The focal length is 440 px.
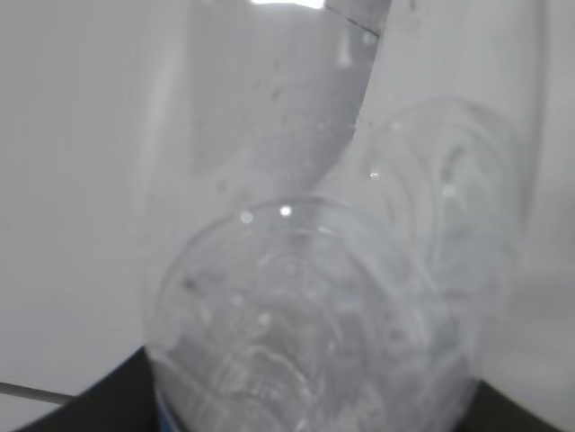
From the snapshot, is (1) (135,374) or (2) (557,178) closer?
(1) (135,374)

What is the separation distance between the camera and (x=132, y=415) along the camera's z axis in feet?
0.22

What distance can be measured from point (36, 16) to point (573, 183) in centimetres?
34.8

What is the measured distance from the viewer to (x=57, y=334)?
0.32 metres

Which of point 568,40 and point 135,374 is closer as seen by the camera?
point 135,374

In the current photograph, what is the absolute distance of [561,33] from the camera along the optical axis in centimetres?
23.2

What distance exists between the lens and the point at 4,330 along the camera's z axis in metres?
0.31

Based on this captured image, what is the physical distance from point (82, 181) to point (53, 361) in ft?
0.42

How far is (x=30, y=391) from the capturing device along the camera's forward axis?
31.1 centimetres

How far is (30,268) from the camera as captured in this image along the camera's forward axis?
0.32 metres

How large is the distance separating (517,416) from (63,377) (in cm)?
32.7

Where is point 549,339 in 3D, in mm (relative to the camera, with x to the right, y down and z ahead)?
(115, 60, 195)

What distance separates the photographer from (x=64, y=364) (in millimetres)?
318

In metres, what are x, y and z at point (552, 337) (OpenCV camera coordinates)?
(0.115, 0.059, 0.194)

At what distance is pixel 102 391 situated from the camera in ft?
0.25

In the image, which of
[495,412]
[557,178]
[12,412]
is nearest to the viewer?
[495,412]

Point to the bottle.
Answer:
[314, 315]

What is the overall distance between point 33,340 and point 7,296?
0.118 ft
